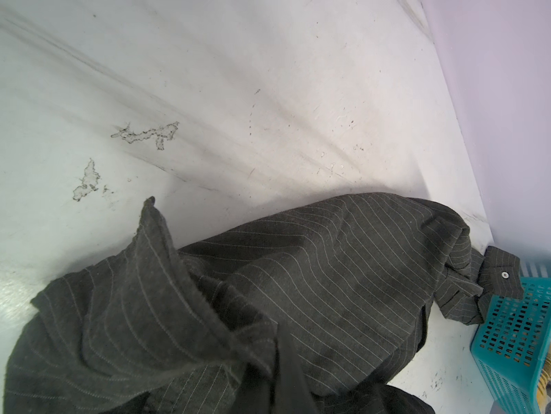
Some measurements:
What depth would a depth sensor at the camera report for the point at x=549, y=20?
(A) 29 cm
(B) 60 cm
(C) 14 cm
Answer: (A) 29 cm
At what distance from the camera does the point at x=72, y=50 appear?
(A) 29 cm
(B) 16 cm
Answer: (B) 16 cm
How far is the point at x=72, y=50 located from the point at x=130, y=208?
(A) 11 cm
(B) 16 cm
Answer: (A) 11 cm
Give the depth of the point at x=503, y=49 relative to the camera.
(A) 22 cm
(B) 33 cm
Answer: (B) 33 cm
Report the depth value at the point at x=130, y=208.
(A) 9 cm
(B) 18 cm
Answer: (B) 18 cm
